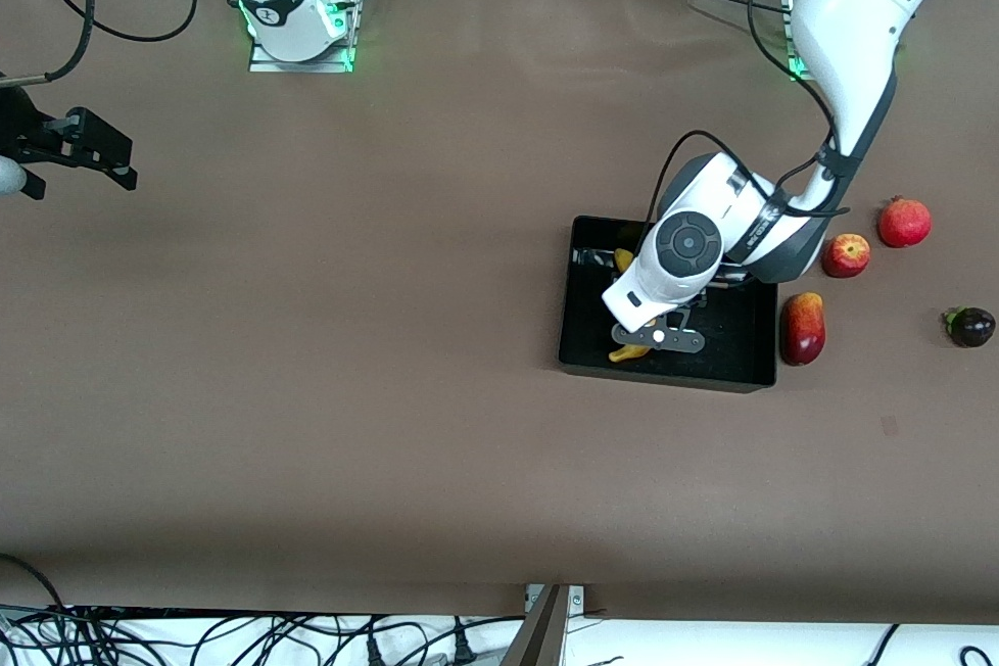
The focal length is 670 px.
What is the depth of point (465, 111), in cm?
123.2
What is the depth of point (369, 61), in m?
1.263
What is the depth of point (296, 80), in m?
1.253
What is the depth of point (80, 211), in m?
1.165
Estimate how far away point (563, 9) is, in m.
1.294
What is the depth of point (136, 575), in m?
0.976
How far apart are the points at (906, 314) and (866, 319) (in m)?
0.069
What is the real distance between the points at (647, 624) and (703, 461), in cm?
24.8
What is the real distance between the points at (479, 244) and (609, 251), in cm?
22.3
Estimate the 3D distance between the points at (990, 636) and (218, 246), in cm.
134.8
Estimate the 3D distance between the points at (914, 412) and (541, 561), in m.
0.626
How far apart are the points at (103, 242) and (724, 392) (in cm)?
108.3
